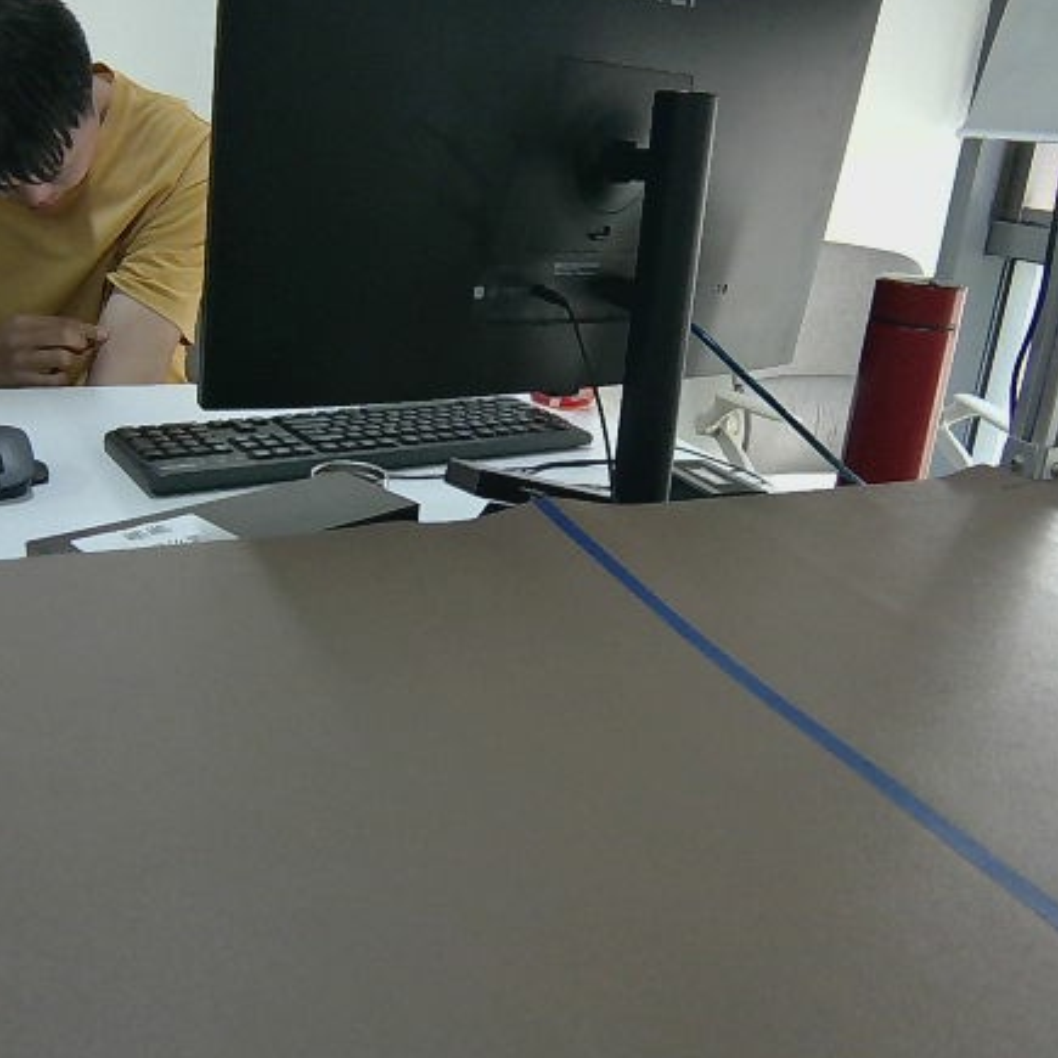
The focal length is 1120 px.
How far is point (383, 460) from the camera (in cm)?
97.0
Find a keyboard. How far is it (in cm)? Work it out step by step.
Pixel: (268, 448)
Edges: (116, 463), (572, 423)
Apparent size = sqrt((572 - 116)^2 + (463 - 423)^2) = 458 px
Real size ≈ 42.6 cm
Distance from the camera = focal length * real size / apparent size = 1120 * 42.6 / 458 = 104.2 cm
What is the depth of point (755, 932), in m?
0.324
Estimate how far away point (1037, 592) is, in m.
0.597
